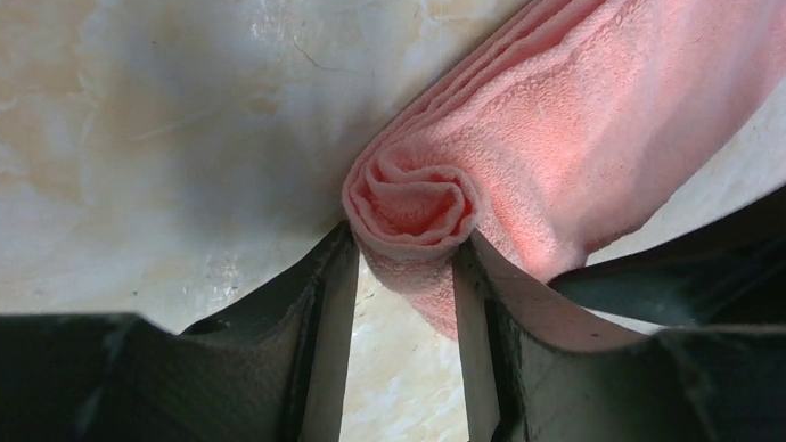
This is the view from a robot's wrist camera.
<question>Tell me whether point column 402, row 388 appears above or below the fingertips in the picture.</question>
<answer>below</answer>
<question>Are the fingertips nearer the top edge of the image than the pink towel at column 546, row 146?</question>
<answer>no</answer>
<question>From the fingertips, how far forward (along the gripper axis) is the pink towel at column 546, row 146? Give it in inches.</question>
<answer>1.1</answer>
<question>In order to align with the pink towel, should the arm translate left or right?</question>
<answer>right</answer>
